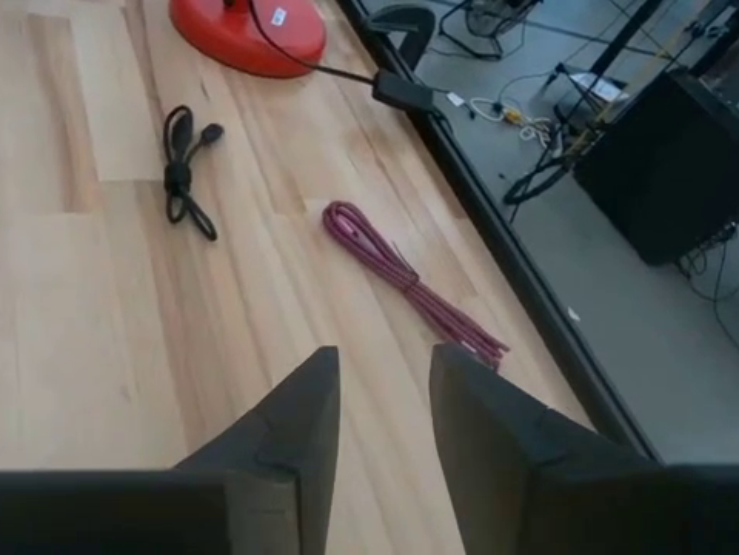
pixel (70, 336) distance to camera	9.7 inches
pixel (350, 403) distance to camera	11.6 inches
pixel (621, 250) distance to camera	89.6 inches
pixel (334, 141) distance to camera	17.1 inches
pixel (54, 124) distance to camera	12.6 inches
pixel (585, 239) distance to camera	86.7 inches
